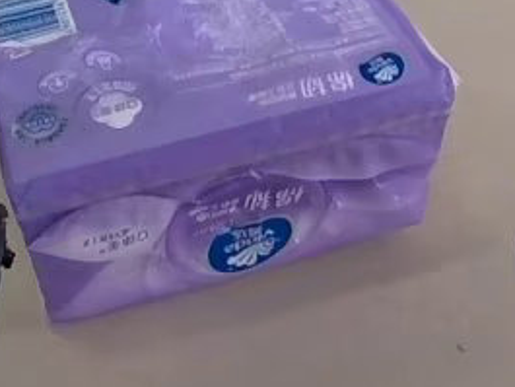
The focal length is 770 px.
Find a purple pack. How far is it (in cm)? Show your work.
Location: (224, 111)
Opposite edges: (3, 161), (435, 53)
Apparent size = sqrt((435 - 3)^2 + (161 - 53)^2) = 445 px
Physical size: about 11.8 cm
Depth = focal length * physical size / apparent size = 770 * 11.8 / 445 = 20.4 cm
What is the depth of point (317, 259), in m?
0.234
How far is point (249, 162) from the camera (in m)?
0.192
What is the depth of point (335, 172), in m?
0.204
